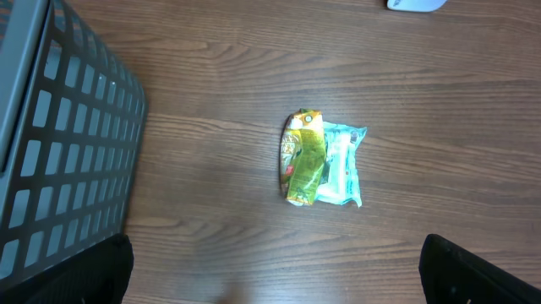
In the tool frame, the up-or-down offset from the tool line to the grey plastic lattice basket at (73, 108) is 0.004 m up.
With respect to the gripper tips, the lateral displacement of the teal packet at (339, 188) is 0.099 m to the right.
The lateral shift required before the jaws line up with the grey plastic lattice basket at (73, 108) is 0.167 m to the left.
